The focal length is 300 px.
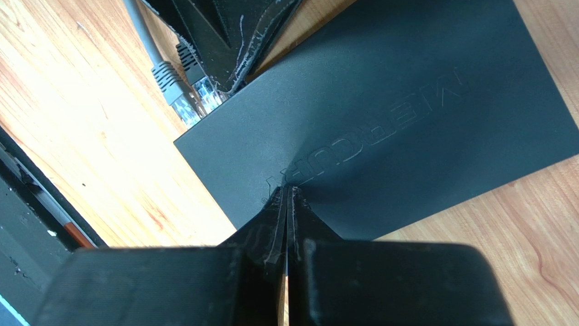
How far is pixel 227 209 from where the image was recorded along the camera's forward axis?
166 millimetres

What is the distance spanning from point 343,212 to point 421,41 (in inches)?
3.50

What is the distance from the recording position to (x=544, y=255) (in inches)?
6.15

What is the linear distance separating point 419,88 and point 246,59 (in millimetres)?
79

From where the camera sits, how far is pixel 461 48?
0.128 meters

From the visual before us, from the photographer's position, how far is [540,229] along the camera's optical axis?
15.2 centimetres

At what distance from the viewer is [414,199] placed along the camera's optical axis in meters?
0.150

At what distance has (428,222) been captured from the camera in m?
0.166

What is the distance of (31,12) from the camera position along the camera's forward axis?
18.5 centimetres

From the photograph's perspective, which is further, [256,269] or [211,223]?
[211,223]

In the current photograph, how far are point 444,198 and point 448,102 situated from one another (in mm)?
48

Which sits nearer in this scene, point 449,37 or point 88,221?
point 449,37

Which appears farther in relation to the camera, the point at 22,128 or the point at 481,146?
the point at 22,128

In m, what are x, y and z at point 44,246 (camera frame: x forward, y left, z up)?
(0.253, 0.214, -0.072)

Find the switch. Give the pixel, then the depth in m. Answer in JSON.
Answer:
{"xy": [383, 115], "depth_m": 0.140}

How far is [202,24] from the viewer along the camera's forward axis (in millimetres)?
109

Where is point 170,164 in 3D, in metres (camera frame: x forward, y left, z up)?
(0.196, 0.079, -0.001)

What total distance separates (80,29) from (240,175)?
13.9 centimetres
